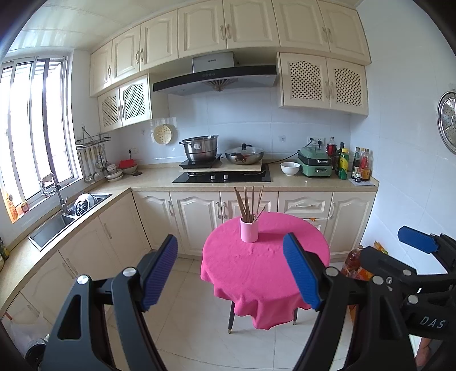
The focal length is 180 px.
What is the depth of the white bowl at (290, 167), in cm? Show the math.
Actual size ≈ 14.3 cm
Edge pixels: (280, 168), (299, 168)
Size in pixels = 299 - 280 = 19 px
Distance = focal length * actual size / size in pixels = 180 * 14.3 / 19 = 135.5 cm
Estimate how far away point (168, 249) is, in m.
0.104
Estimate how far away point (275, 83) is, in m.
1.261
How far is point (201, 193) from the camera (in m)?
1.256
